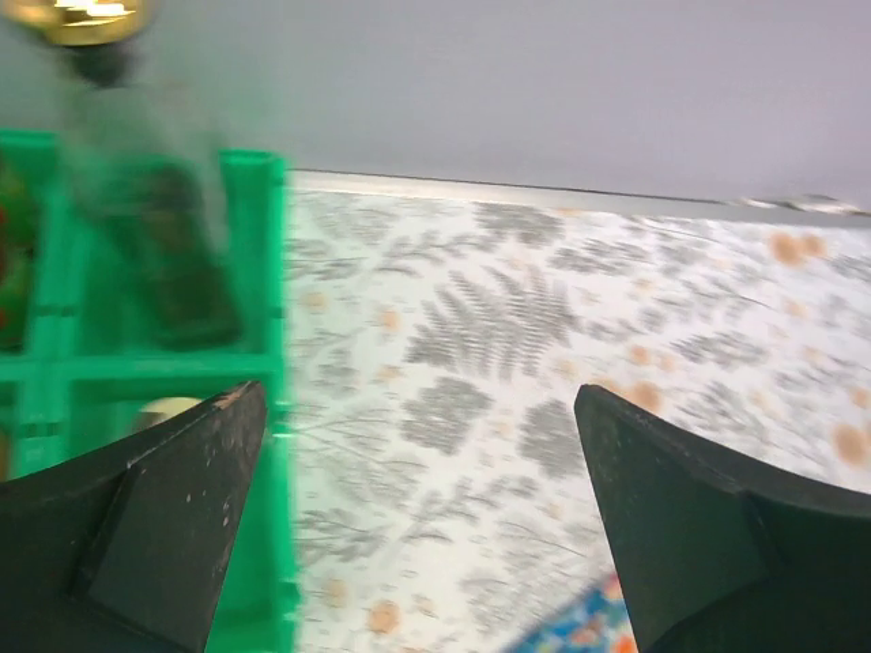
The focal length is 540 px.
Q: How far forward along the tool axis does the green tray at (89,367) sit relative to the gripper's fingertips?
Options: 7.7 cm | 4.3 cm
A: 7.7 cm
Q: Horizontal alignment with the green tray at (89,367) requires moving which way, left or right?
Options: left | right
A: left
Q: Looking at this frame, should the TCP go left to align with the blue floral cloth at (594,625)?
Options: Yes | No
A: No
